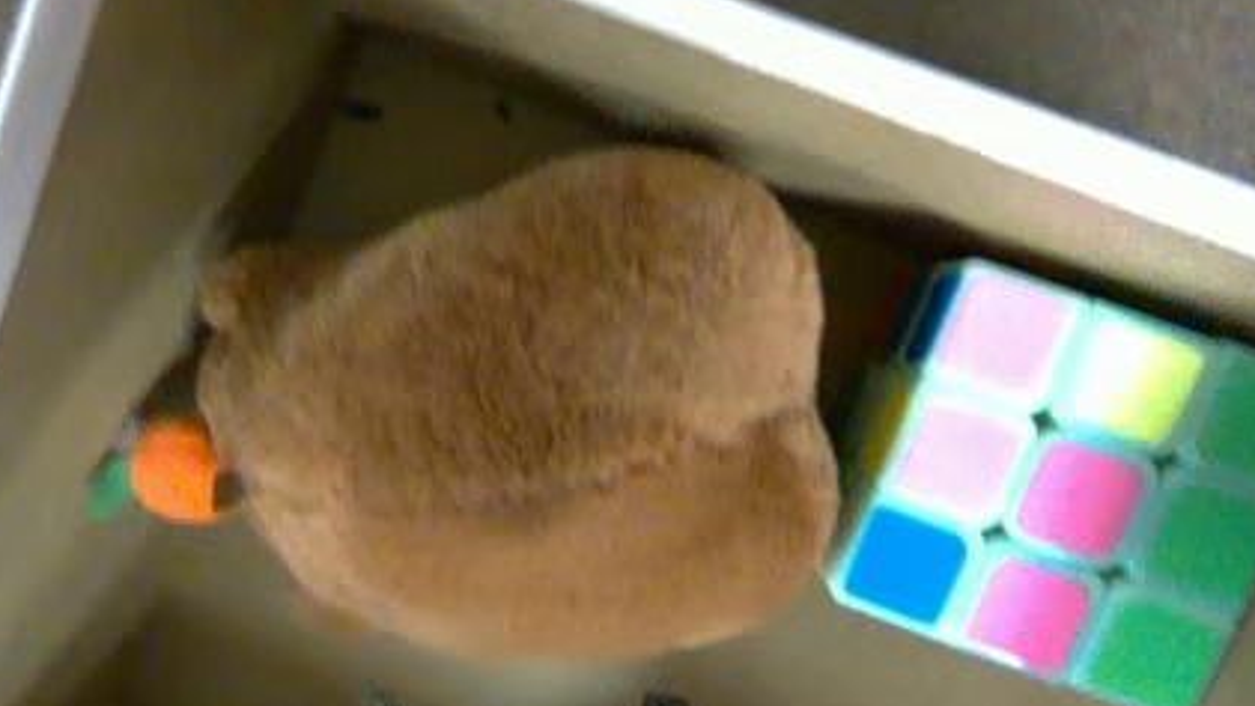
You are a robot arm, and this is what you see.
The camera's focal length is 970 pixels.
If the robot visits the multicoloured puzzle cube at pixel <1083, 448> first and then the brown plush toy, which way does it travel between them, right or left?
left
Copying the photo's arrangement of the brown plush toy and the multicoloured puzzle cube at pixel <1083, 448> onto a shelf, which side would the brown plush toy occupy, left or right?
left
